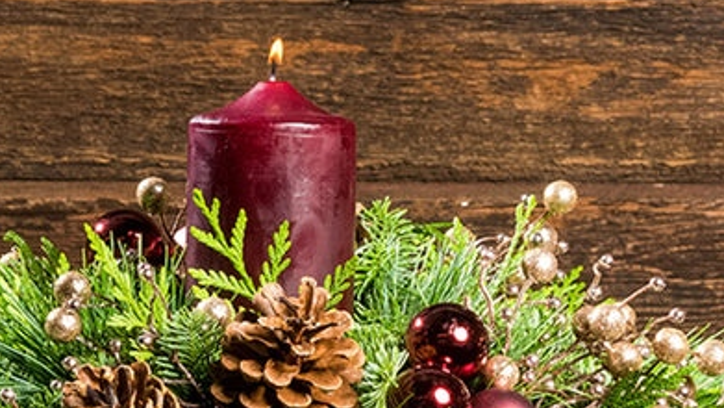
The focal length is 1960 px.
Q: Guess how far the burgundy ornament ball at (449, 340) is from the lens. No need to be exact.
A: 85 cm
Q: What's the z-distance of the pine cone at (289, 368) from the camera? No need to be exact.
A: 81 cm
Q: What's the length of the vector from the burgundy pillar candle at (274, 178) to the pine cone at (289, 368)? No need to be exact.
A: 10 cm
